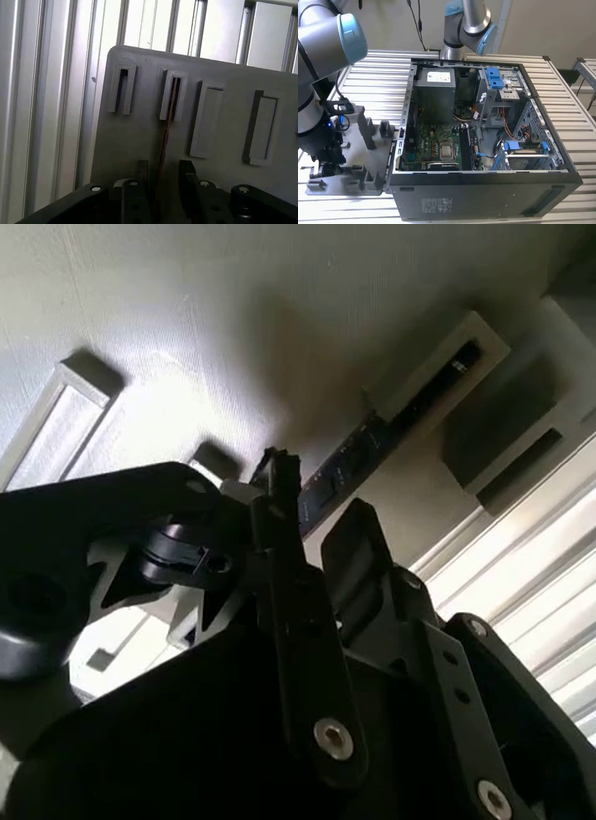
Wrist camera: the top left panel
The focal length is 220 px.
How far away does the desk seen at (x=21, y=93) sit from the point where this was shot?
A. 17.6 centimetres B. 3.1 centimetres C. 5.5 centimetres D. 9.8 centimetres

A

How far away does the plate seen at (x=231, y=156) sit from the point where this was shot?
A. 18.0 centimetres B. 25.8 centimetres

A

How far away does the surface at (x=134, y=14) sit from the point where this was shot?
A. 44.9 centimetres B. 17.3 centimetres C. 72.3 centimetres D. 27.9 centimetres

B

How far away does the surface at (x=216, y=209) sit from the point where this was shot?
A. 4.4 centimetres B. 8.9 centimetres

B

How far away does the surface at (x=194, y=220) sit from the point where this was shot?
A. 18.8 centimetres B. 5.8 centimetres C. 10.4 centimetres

C

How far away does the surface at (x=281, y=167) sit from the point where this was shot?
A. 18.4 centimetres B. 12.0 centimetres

A

